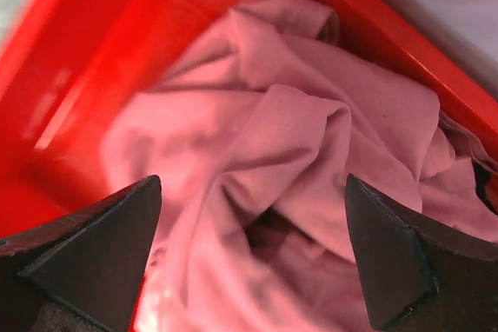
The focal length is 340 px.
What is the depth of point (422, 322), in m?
0.076
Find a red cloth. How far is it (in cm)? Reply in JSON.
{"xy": [261, 120], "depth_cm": 16.5}
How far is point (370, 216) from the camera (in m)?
0.113
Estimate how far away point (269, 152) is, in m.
0.157
